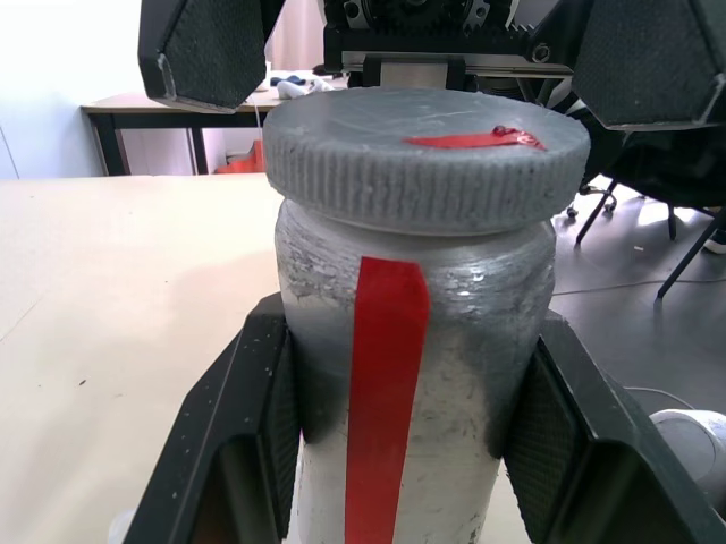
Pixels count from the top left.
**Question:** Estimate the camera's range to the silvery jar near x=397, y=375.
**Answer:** About 0.062m.

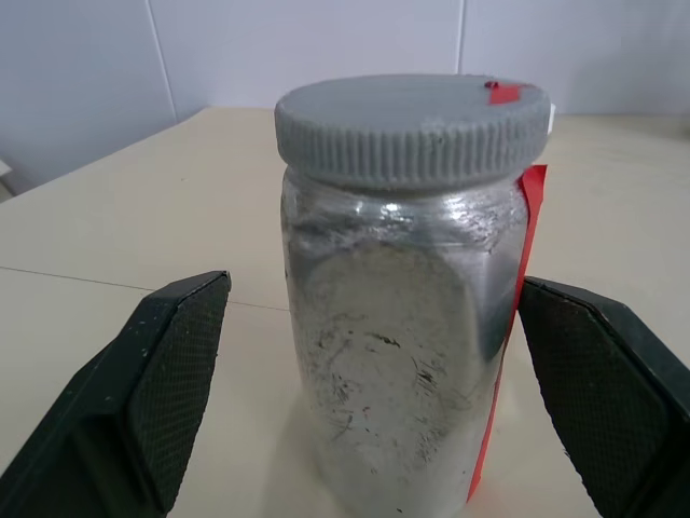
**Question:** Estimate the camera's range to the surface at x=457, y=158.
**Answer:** About 0.060m.

